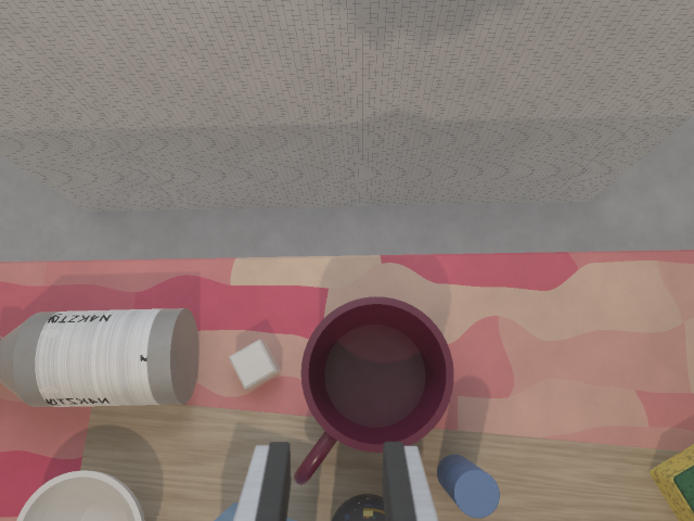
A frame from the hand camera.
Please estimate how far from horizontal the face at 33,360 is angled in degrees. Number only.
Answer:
5
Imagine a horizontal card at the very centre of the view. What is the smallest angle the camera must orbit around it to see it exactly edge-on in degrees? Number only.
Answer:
77
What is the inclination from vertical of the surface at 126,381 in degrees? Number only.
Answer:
58
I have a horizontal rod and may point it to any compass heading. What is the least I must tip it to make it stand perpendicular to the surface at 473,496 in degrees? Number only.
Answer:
90
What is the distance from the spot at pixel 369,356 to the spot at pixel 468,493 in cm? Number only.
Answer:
12.5
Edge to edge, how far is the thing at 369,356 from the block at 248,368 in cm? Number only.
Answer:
2.7
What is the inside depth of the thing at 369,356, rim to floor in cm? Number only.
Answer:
7.3
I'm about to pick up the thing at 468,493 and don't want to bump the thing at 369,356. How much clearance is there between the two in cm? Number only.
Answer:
3.0
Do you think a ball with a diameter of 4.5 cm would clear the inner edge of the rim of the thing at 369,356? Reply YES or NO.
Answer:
YES
